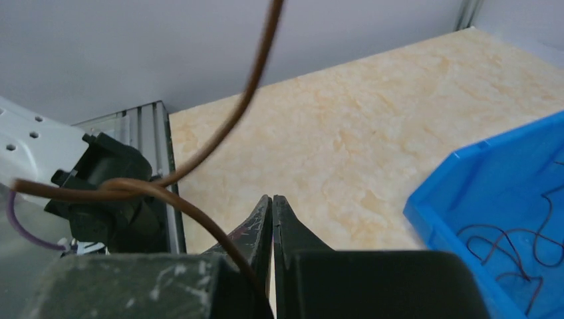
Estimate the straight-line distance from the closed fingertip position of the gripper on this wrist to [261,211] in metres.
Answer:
0.03

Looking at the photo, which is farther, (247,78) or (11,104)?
(247,78)

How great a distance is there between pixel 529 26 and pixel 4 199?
0.99 m

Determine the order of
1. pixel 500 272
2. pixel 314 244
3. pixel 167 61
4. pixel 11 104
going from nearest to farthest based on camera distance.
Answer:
pixel 314 244
pixel 11 104
pixel 500 272
pixel 167 61

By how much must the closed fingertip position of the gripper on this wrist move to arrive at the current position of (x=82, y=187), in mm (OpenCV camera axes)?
(-172, 2, 102)

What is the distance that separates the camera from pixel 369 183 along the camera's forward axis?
0.40 metres

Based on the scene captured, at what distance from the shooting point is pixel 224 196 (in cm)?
40.7

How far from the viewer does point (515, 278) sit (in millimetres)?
292

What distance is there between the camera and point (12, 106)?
24.5 centimetres

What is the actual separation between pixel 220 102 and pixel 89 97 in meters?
0.24

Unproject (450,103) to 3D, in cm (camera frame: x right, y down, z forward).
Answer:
(28.8, -10.0, 48.7)

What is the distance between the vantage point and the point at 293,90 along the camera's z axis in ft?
1.83

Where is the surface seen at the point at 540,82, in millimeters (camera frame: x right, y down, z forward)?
(455, -140, 501)

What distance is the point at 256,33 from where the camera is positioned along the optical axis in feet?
1.82

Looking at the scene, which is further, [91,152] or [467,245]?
[467,245]

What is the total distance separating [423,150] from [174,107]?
47.9 cm

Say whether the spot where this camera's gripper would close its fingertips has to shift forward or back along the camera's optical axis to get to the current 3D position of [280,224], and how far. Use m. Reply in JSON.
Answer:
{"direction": "back", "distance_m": 0.048}

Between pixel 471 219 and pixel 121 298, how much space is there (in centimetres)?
39.7

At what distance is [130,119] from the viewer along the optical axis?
54.8 centimetres

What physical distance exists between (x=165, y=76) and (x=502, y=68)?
644mm

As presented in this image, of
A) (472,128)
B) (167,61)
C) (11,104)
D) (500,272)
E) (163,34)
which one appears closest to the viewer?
(11,104)

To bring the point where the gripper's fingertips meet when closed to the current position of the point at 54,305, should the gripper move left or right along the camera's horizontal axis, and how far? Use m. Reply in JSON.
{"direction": "left", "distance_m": 0.020}

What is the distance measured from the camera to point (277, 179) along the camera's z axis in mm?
418

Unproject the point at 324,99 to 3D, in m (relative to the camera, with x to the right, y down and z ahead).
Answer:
(0.079, -0.115, 0.532)

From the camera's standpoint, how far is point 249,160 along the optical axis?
0.45 m

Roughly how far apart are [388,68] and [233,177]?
0.39 metres

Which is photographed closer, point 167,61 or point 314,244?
point 314,244
